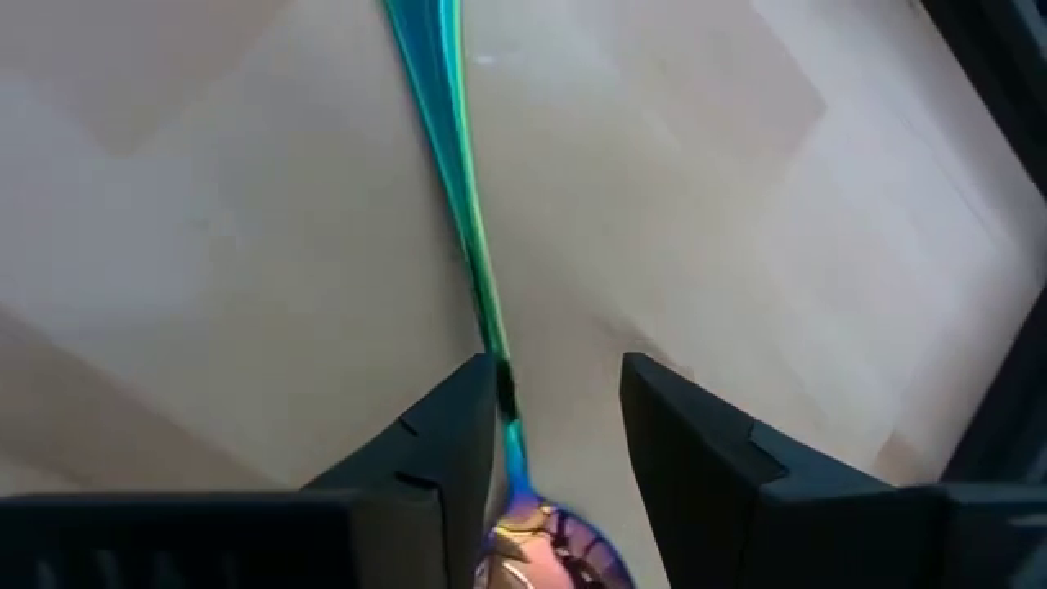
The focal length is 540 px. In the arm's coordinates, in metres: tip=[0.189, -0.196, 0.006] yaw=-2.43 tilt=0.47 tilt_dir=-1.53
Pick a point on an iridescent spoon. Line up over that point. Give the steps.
Iridescent spoon: at (476, 285)
Where the gripper would land: (540, 370)
Error right in the image ≈ -0.016 m
Error up in the image ≈ 0.020 m
Image right, in the arm's axes = (cos(yaw), sin(yaw)) = (cos(-2.43), sin(-2.43)) = (-0.757, -0.653)
Image up, in the arm's axes = (-sin(yaw), cos(yaw)) = (0.653, -0.757)
Move = error right · image right + error up · image up = -0.016 · (-0.757, -0.653) + 0.020 · (0.653, -0.757) = (0.025, -0.005) m
Target = tip + move = (0.189, -0.196) + (0.025, -0.005) = (0.214, -0.201) m
Length of the move = √(0.025² + (-0.005)²) = 0.025 m
Lined up before the move (within 0.02 m)? 0.025 ≥ 0.02, so no
